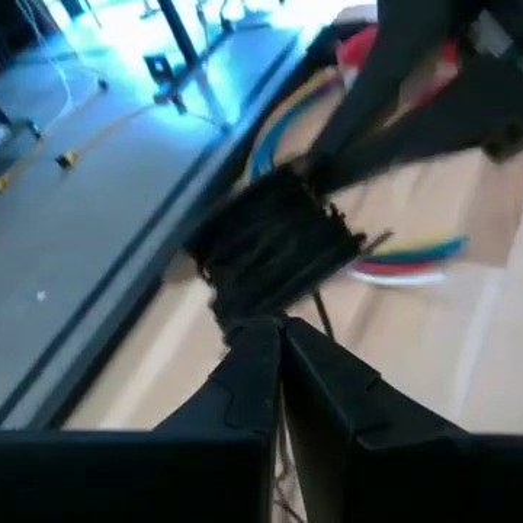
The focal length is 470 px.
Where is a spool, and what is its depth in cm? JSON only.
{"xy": [269, 254], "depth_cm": 14.4}
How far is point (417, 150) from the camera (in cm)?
15.2
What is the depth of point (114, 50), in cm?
362.1
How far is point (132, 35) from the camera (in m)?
3.677
